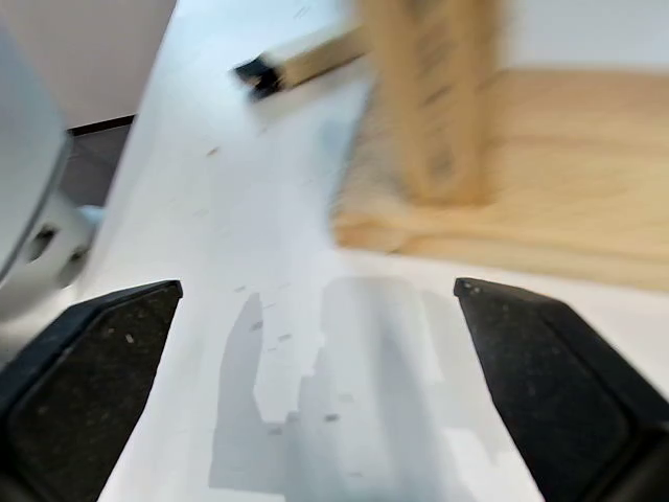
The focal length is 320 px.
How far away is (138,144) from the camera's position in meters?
0.24

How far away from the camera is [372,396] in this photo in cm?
12.1

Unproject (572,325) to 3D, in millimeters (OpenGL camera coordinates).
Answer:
(47, -11, -62)

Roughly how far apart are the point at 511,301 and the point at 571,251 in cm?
6.8

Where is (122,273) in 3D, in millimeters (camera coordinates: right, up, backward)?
(-114, -3, -175)

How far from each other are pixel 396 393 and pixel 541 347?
0.219 feet

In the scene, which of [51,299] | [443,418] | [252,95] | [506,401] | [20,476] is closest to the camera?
[20,476]

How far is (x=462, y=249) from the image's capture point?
0.14 metres

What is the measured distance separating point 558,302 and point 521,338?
1.1 cm

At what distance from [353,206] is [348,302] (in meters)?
0.04

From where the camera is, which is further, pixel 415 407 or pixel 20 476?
pixel 415 407

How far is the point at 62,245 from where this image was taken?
177mm

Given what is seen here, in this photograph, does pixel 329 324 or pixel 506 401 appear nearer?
pixel 506 401

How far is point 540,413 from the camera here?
0.06 m

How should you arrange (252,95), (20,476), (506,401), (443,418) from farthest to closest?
(252,95), (443,418), (506,401), (20,476)

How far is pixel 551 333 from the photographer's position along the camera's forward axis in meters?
0.06

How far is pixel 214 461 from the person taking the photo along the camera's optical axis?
0.389ft

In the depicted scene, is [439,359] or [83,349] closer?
[83,349]

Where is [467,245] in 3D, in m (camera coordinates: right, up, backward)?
(0.058, 0.010, -0.135)

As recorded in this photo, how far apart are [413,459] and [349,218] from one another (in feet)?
0.32

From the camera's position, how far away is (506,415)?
0.07 m

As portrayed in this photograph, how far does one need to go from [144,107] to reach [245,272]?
21.7 cm

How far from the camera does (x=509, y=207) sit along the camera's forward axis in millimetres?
129
